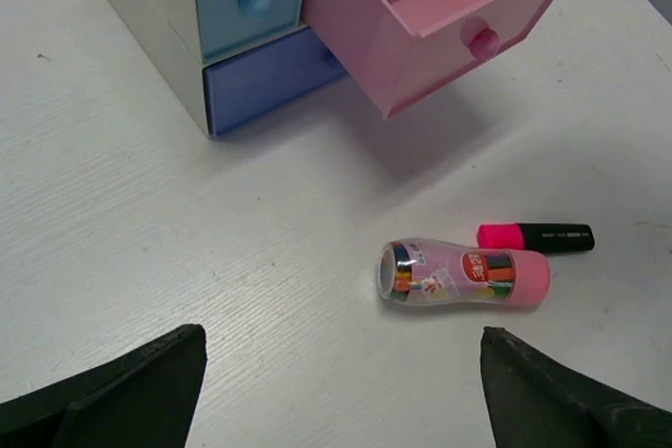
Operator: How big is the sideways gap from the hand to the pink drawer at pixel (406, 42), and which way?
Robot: 30 millimetres right
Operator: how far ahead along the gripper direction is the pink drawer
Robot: 192 millimetres
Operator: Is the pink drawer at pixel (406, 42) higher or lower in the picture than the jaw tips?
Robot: higher
